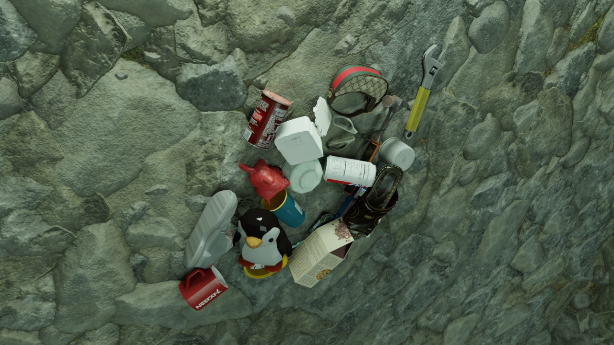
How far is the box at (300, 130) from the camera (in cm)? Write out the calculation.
Opposite edges: (276, 148), (330, 110)
Real size across the line of sight ≈ 16.2 cm
Apparent size = √((330 − 276)² + (148 − 110)²) = 66 px
Focal length ≈ 440 px
Depth = focal length × real size / apparent size = 440 × 16.2 / 66 = 108.0 cm
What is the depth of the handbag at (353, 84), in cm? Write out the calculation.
Opposite edges: (328, 90), (387, 90)
Real size across the line of sight ≈ 15.1 cm
Apparent size = 387 − 328 = 59 px
Depth = focal length × real size / apparent size = 440 × 15.1 / 59 = 112.6 cm
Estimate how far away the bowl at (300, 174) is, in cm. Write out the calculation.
Opposite edges: (282, 174), (323, 174)
Real size across the line of sight ≈ 10.6 cm
Apparent size = 323 − 282 = 41 px
Depth = focal length × real size / apparent size = 440 × 10.6 / 41 = 113.8 cm
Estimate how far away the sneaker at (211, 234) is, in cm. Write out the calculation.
Opposite edges: (231, 190), (190, 268)
Real size across the line of sight ≈ 21.9 cm
Apparent size = √((231 − 190)² + (268 − 190)²) = 88 px
Depth = focal length × real size / apparent size = 440 × 21.9 / 88 = 109.5 cm
